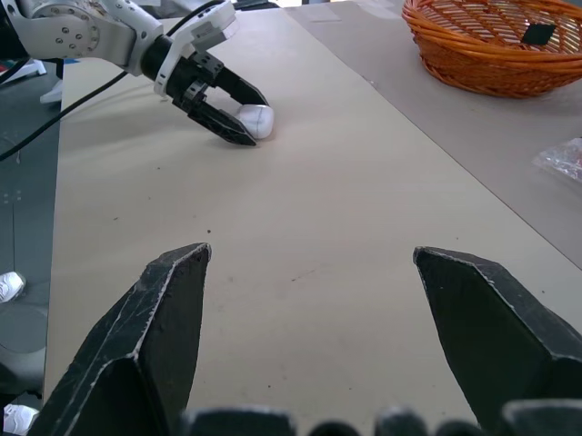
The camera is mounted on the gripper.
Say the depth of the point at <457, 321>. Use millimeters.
about 82 millimeters
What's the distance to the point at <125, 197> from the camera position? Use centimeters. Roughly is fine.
about 32 centimeters
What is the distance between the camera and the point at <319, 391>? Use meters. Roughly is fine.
about 0.21 meters
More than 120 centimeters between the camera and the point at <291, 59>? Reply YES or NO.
NO
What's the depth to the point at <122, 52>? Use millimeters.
about 358 millimeters
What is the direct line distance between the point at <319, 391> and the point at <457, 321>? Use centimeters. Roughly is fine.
about 16 centimeters
